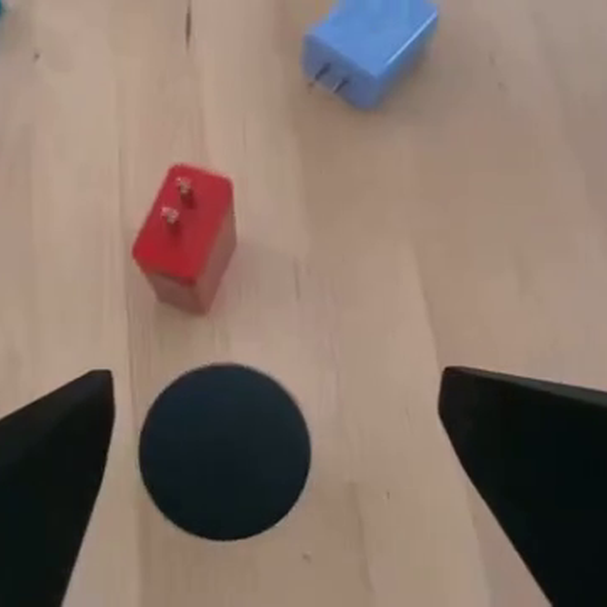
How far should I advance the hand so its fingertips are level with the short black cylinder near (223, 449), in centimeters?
Looks like 2.6 centimeters.
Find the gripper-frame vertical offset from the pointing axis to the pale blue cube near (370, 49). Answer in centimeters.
It's 7.8 centimeters up in the gripper's frame.
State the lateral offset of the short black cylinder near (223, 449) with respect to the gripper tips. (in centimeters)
Approximately 1.3 centimeters left.
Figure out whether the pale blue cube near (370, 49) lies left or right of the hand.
Right, judging by the image.
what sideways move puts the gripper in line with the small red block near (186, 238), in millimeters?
Probably 29 millimeters left.
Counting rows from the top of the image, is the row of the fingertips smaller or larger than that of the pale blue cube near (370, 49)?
The row number is larger for the fingertips.
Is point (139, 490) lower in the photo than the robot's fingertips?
Yep.
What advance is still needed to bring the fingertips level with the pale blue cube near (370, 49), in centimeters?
20.1 centimeters or so.
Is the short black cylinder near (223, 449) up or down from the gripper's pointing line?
Shift down.
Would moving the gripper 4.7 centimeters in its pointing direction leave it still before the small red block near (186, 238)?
yep
